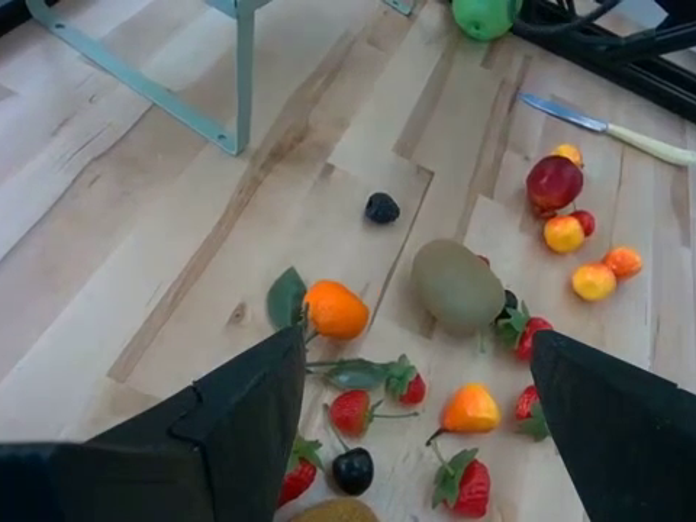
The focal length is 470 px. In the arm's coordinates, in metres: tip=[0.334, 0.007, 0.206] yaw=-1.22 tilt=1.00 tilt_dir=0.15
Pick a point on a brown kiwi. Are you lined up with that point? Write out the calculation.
Brown kiwi: at (457, 283)
Spot straight below the gripper: (301, 485)
Gap right in the picture: about 0.090 m
Gap up in the picture: about 0.127 m
Picture right, in the arm's axes = (cos(yaw), sin(yaw)) = (cos(-1.22), sin(-1.22)) = (0.344, -0.939)
Picture up, in the arm's axes = (-sin(yaw), cos(yaw)) = (0.939, 0.344)
Move = gap right * picture right + gap up * picture up = 0.090 * (0.344, -0.939) + 0.127 * (0.939, 0.344) = (0.150, -0.041) m
Goal = tip + move = (0.334, 0.007) + (0.150, -0.041) = (0.484, -0.034) m
Distance to move = sqrt(0.150^2 + (-0.041)^2) = 0.156 m
Lined up (within 0.02 m)? 0.156 >= 0.02, so no
